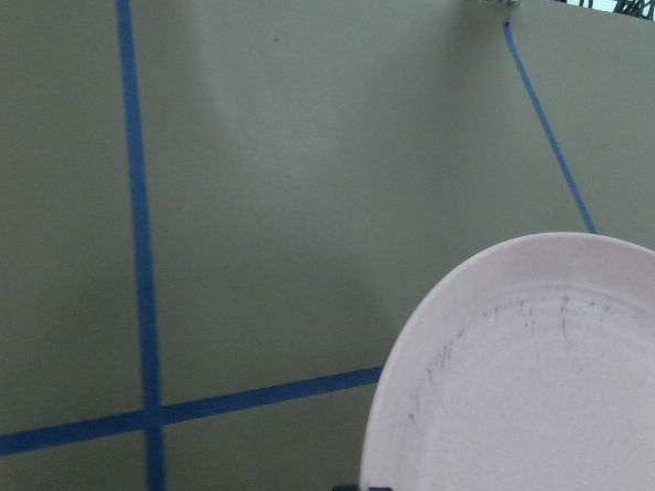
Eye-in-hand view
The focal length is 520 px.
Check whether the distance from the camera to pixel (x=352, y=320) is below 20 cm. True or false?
False
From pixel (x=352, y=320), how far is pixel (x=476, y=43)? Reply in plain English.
The distance is about 31.5 cm.
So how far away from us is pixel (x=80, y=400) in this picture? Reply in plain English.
About 25.8 cm.
